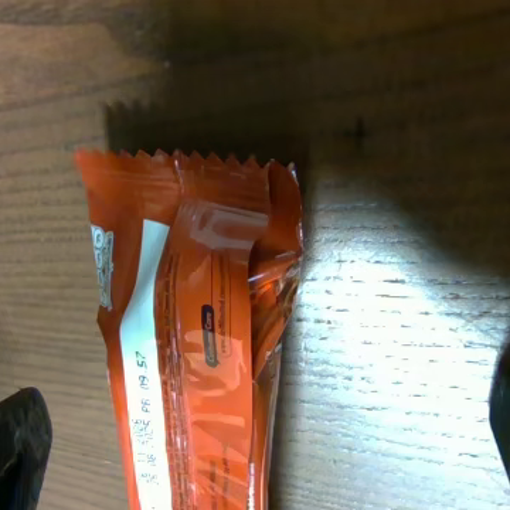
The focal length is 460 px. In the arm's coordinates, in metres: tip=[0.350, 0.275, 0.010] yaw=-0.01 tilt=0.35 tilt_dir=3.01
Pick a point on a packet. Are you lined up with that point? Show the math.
Packet: pixel (196, 217)
Where the gripper would land: (259, 420)
Gap right in the picture ≈ -0.013 m
Gap up in the picture ≈ 0.042 m
Picture right, in the arm's axes = (cos(yaw), sin(yaw)) = (cos(-0.01), sin(-0.01)) = (1.000, -0.010)
Picture up, in the arm's axes = (-sin(yaw), cos(yaw)) = (0.010, 1.000)
Move = gap right × picture right + gap up × picture up = -0.013 × (1.000, -0.010) + 0.042 × (0.010, 1.000) = (-0.013, 0.042) m
New position = tip + move = (0.350, 0.275) + (-0.013, 0.042) = (0.337, 0.317) m
Distance to move = √((-0.013)² + 0.042²) = 0.044 m
Lined up (within 0.02 m)? 0.044 ≥ 0.02, so no
